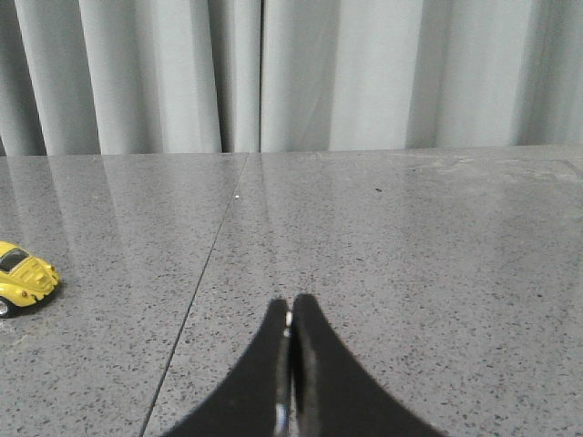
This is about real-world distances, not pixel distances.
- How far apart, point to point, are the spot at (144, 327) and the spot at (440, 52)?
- 57.3 cm
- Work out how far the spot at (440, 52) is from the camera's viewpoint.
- 65.8 cm
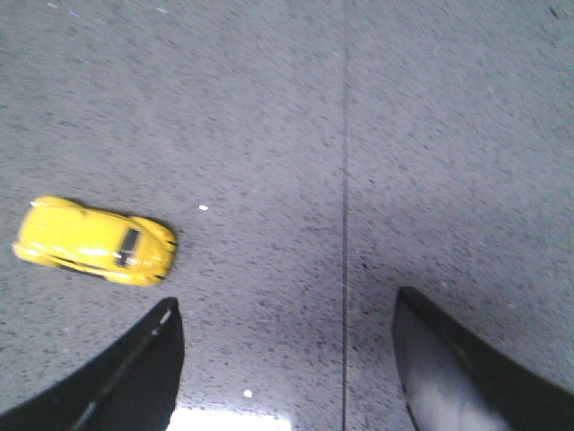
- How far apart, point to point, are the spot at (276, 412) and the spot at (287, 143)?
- 18.9 cm
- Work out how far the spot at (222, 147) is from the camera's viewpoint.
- 34.1 cm
